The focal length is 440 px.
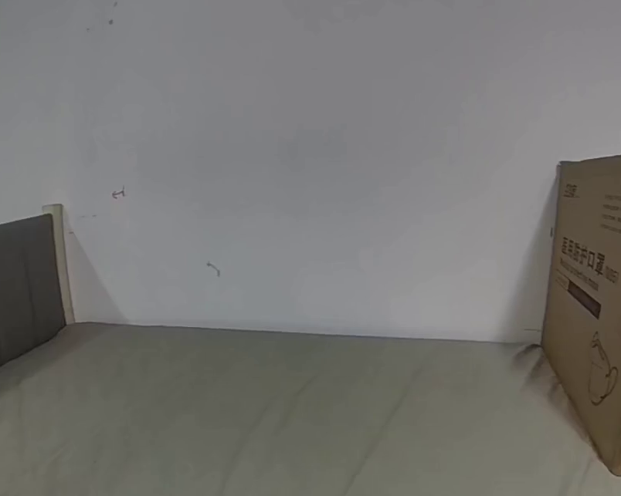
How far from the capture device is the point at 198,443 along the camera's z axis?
0.681 m

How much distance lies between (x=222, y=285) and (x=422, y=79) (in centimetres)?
77.0

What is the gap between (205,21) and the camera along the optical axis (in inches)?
46.42

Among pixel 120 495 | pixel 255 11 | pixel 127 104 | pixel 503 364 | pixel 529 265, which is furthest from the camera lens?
pixel 127 104

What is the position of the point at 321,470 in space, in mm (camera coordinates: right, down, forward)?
(0, 317, 589)

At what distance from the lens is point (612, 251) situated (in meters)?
0.609

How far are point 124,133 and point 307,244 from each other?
676 mm

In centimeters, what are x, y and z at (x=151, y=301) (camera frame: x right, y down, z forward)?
(-50.1, 14.6, 134.2)

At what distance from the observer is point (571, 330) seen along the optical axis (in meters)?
0.790

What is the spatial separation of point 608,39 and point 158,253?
137.3cm

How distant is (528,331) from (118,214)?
126.2cm

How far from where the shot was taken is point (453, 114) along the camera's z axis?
1039 mm

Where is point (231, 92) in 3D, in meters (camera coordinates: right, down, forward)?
(-0.236, -0.422, 1.184)

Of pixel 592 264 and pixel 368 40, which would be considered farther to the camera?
pixel 368 40

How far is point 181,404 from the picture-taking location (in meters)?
0.818

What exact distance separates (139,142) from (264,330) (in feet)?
2.203

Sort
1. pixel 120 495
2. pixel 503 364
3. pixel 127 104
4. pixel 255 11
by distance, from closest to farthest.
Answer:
1. pixel 120 495
2. pixel 503 364
3. pixel 255 11
4. pixel 127 104

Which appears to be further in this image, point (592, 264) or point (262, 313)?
point (262, 313)

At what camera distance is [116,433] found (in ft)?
2.346

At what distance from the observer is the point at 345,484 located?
0.551 meters

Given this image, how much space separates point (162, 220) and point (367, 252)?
0.615m

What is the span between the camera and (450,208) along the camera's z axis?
1.072 m
